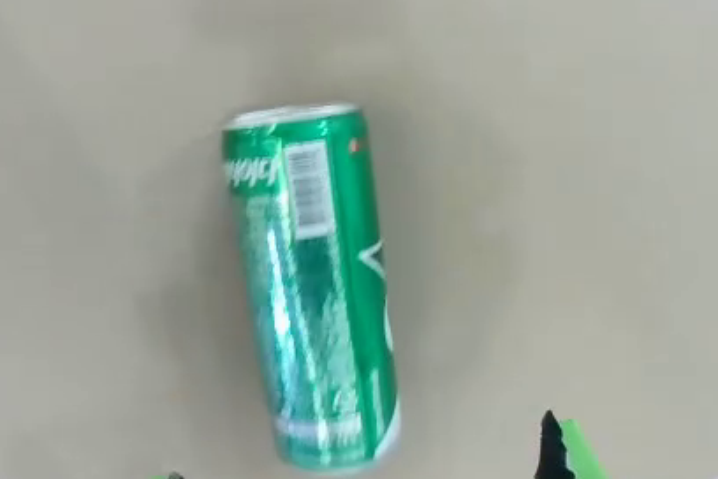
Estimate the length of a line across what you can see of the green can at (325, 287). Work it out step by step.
Real span ≈ 4.7 cm
Opposite edges: (249, 298), (385, 280)
Span in the image = √((385 - 249)² + (298 - 280)²) = 137 px
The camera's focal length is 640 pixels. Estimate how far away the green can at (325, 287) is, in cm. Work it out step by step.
Depth = focal length · real span / span in the image = 640 · 4.7 / 137 = 22.0 cm
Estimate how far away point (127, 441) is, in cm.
27.4
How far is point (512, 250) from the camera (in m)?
0.268
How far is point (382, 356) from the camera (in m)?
0.228
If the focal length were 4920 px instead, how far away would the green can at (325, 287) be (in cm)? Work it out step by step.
Depth = focal length · real span / span in the image = 4920 · 4.7 / 137 = 168.8 cm
